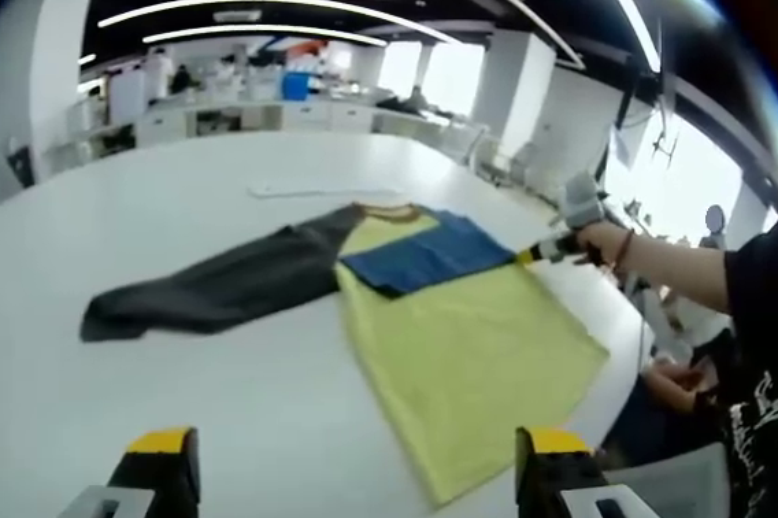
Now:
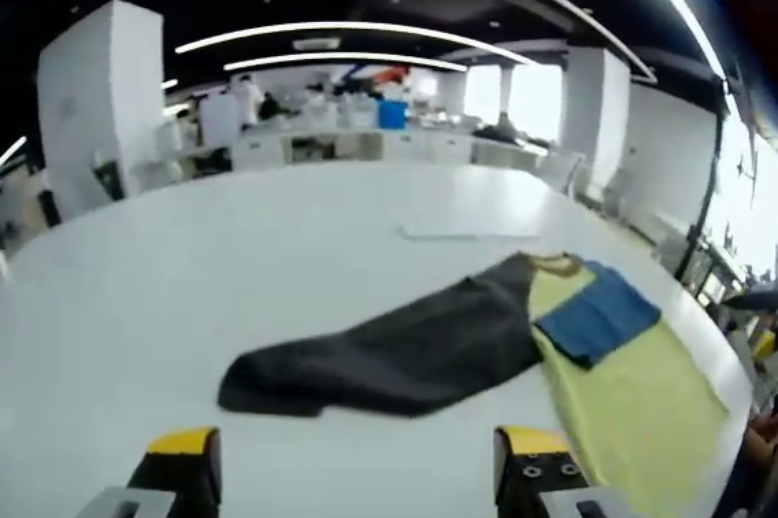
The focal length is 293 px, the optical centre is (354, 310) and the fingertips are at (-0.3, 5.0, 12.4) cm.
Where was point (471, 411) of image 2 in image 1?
[259, 330]
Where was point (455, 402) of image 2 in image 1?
[245, 322]
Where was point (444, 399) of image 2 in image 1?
[236, 319]
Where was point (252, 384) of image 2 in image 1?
[97, 316]
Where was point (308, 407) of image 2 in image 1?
[136, 331]
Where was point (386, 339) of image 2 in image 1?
[202, 277]
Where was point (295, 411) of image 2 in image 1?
[127, 336]
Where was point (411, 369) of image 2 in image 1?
[214, 298]
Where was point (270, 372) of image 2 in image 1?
[111, 306]
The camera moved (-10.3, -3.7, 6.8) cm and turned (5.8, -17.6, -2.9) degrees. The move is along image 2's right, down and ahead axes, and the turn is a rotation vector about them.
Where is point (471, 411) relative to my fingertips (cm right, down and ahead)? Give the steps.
Same point in image 1: (259, 330)
Lens distortion: too large to triangulate
Depth by eye ≈ 20.9 cm
Right of the camera ≈ 9.3 cm
Down from the camera ≈ 8.0 cm
Offset = (right, down, depth) − fingertips = (9.3, 8.0, 20.9) − (-0.3, 5.0, 12.4) = (9.6, 3.0, 8.5) cm
Would closing now pinch that exact spot? no
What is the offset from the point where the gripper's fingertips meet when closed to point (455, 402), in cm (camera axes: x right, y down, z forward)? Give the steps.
Same point in image 1: (245, 322)
Lens distortion: too large to triangulate
Depth by eye ≈ 21.7 cm
Right of the camera ≈ 8.1 cm
Down from the camera ≈ 7.3 cm
Offset = (right, down, depth) − fingertips = (8.1, 7.3, 21.7) − (-0.3, 5.0, 12.4) = (8.4, 2.3, 9.3) cm
Would closing now pinch that exact spot? no
